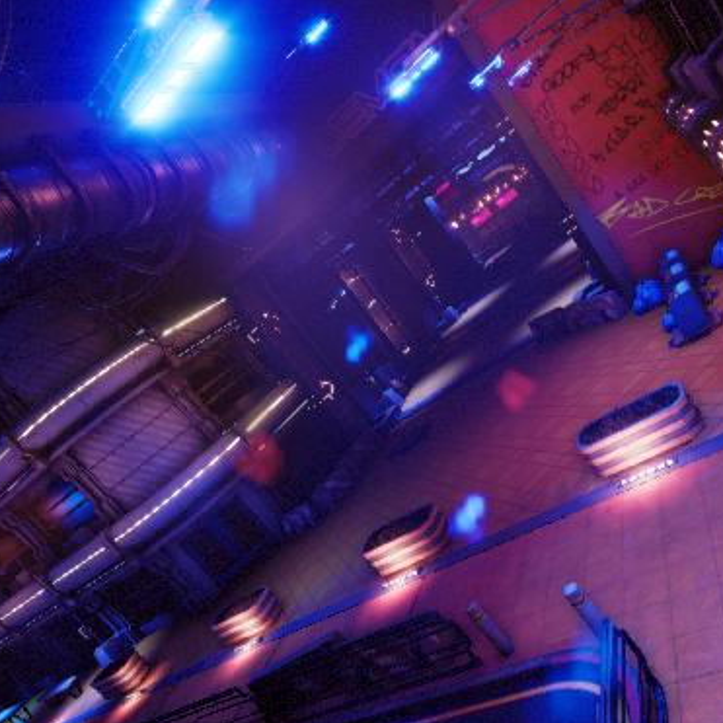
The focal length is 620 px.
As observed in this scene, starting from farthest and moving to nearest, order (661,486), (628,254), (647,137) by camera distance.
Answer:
1. (628,254)
2. (647,137)
3. (661,486)

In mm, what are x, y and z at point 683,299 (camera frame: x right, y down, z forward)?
(7668, -1429, 14488)

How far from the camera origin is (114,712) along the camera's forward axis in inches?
802

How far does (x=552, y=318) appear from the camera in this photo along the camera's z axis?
2267cm

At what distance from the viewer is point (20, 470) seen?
23107 millimetres

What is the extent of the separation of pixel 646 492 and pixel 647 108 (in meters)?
12.0

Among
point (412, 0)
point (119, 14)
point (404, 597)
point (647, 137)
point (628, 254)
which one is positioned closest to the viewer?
point (404, 597)

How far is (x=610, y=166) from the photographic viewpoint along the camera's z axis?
1850 cm

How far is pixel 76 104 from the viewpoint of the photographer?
593 inches

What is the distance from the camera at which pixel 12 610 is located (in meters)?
26.8

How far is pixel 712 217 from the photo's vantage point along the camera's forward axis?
17997mm

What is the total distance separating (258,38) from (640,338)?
16.6 m

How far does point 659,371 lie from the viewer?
47.5 feet

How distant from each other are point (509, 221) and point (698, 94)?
200 feet

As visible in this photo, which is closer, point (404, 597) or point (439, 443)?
point (404, 597)

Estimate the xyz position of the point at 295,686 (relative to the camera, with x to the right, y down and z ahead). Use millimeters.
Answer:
(-1355, 6808, 12512)

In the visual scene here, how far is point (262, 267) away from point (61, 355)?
10.0 meters

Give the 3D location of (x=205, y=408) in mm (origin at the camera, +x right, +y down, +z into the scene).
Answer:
(-5925, 1934, 24490)

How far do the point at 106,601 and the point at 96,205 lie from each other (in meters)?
18.0

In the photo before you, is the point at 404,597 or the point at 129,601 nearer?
the point at 404,597

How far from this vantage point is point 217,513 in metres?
23.8

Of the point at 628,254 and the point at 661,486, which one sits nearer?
the point at 661,486

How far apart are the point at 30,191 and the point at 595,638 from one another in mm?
13083
